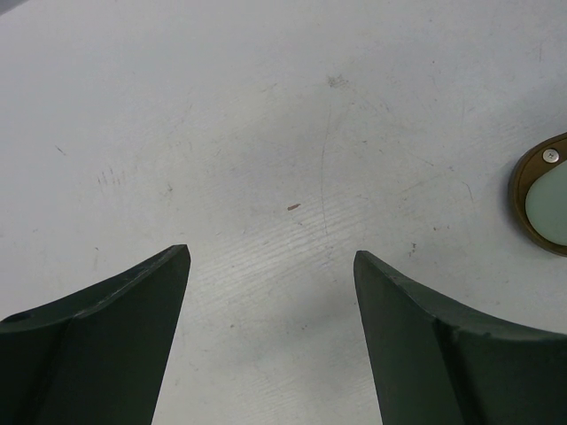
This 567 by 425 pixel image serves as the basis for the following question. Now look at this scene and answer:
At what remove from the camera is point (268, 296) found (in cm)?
32.0

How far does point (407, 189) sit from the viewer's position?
12.45 inches

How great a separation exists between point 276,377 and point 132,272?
0.791 feet

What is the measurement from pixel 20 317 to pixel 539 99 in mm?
394

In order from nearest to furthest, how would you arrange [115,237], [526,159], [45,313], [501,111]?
[45,313]
[526,159]
[501,111]
[115,237]

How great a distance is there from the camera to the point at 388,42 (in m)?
0.34

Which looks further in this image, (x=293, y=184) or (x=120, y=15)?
(x=120, y=15)

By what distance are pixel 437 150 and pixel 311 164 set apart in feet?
0.38

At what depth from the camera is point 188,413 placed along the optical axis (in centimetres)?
31.7

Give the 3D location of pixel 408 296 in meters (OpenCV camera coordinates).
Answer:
(0.034, 0.021, 0.092)

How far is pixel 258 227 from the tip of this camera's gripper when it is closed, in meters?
0.18

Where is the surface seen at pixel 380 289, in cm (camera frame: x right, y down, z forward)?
(3.1, 2.3, 10.8)

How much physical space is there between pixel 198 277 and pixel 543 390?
1.016ft

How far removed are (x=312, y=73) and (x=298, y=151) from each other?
8.0 centimetres

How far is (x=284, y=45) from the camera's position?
0.35m

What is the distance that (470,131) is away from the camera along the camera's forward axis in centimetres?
31.5

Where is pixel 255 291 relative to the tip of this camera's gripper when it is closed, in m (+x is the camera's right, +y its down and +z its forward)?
(-0.019, 0.053, 0.173)

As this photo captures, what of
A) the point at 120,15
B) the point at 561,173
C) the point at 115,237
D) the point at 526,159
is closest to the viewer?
the point at 561,173

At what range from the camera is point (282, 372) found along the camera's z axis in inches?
12.22

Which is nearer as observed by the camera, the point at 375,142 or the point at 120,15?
the point at 375,142

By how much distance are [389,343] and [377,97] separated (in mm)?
282

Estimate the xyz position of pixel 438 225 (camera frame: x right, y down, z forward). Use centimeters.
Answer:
(14.0, 0.8, 30.9)

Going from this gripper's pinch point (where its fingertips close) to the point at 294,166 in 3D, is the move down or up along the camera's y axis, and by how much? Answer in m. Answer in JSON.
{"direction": "up", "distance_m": 0.064}

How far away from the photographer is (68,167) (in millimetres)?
364

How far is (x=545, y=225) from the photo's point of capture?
0.842 ft

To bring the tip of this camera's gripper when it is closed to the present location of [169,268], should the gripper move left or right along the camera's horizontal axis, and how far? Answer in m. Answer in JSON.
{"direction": "left", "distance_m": 0.036}

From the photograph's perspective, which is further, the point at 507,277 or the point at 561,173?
the point at 507,277
